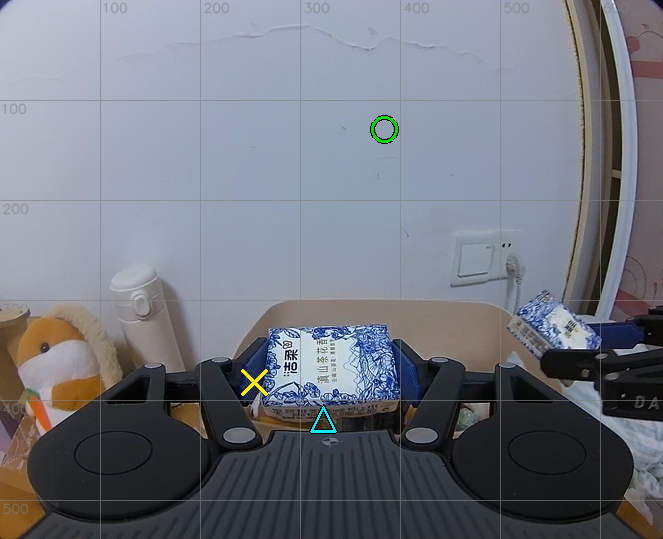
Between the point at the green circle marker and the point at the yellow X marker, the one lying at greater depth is the point at the green circle marker.
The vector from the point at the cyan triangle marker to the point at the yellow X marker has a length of 1.4in.
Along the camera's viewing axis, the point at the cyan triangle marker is 4.9in out.
